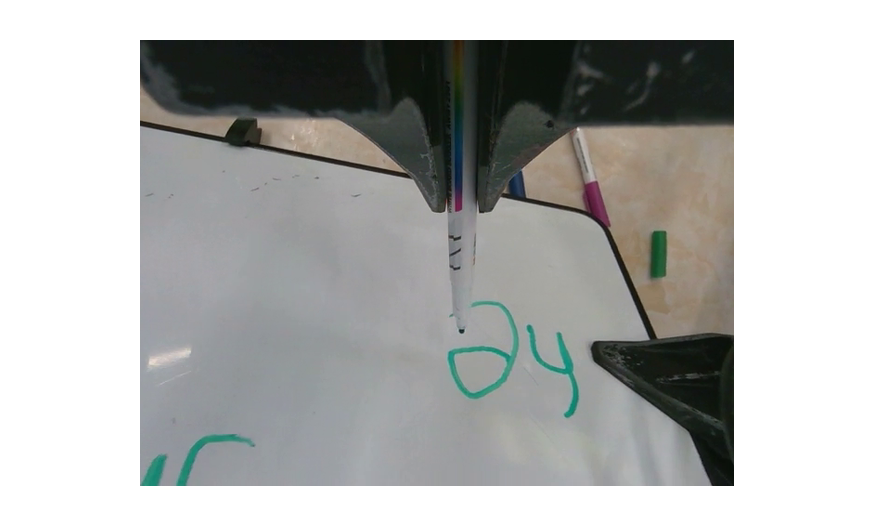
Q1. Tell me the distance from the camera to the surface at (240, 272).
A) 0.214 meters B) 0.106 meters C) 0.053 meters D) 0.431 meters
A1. A)

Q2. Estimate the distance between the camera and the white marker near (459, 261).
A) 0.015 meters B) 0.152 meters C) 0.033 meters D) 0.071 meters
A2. B)

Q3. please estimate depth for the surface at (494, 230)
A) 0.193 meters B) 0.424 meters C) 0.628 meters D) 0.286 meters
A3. D)

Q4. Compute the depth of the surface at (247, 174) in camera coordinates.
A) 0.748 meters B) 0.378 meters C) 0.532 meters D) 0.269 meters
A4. D)

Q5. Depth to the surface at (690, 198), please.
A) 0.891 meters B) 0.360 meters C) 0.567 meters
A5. B)

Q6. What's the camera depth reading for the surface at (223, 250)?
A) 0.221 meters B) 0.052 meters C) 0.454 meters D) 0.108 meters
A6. A)

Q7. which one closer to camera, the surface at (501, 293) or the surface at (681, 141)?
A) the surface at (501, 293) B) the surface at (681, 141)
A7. A)

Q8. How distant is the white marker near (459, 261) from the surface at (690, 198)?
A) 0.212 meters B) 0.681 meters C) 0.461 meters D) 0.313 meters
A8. D)

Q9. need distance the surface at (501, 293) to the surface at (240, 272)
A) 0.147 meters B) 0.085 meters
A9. A)

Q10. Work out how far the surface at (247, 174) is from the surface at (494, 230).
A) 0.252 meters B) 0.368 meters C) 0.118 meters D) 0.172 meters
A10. D)

